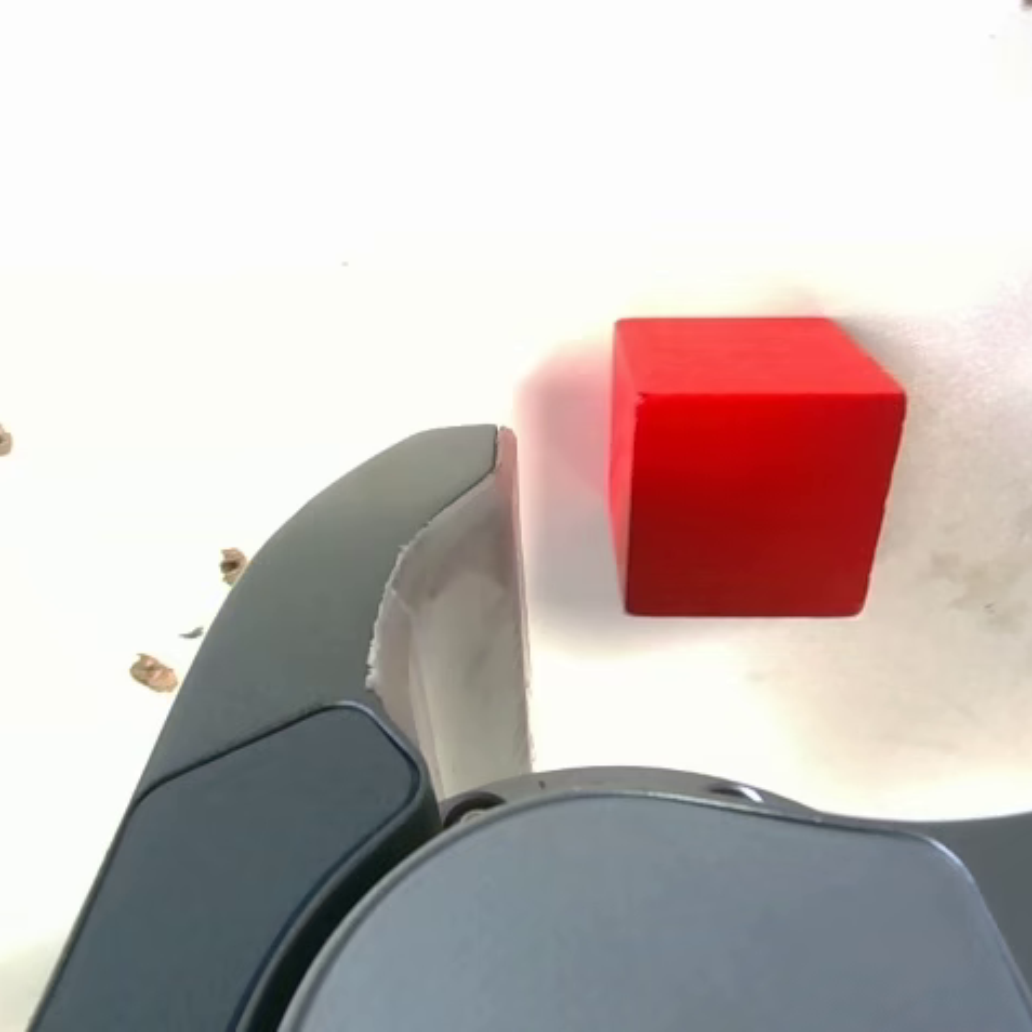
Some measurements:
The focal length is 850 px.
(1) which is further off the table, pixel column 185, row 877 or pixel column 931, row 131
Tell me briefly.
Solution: Pixel column 185, row 877 is higher.
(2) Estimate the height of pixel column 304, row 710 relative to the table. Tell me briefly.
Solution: It's 10.3 cm up.
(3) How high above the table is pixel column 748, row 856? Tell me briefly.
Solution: It's 12.0 cm up.
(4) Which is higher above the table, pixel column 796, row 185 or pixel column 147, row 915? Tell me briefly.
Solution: It's pixel column 147, row 915.
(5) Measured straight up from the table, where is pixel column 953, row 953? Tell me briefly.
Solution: It's 12.7 cm up.
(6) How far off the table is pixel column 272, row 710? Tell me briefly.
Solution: It's 10.3 cm up.
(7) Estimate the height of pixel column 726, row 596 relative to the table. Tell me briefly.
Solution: It's 4.2 cm up.
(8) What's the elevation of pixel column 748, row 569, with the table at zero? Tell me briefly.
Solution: It's 4.2 cm up.
